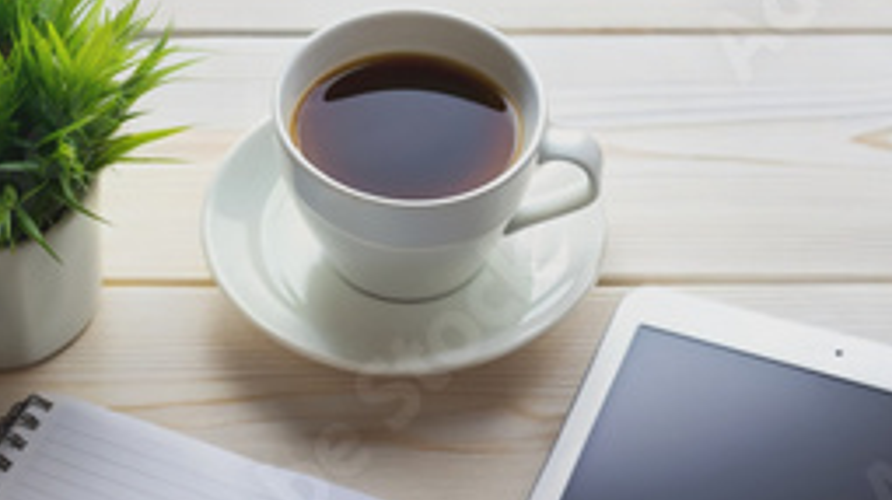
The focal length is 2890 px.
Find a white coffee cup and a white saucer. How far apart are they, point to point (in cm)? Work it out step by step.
White coffee cup: at (446, 222), depth ~ 94.2 cm
White saucer: at (376, 323), depth ~ 98.6 cm
Offset in the image plane ~ 3.8 cm
Depth offset = 98.6 - 94.2 = 4.4 cm
Distance = sqrt(offset in the image plane**2 + depth offset**2) = sqrt(3.8**2 + 4.4**2) = 5.8 cm
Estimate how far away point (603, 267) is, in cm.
101.3
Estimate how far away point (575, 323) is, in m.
1.00
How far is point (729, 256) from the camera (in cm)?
101.8
